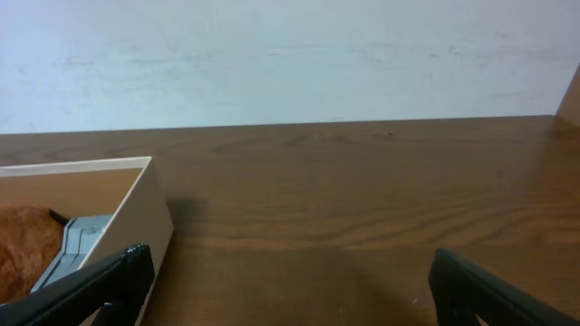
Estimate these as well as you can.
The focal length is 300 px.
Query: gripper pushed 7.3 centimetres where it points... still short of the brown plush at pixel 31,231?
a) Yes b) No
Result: a)
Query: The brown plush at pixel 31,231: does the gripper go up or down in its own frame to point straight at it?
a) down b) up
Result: a)
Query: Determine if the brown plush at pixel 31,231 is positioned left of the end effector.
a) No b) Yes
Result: b)
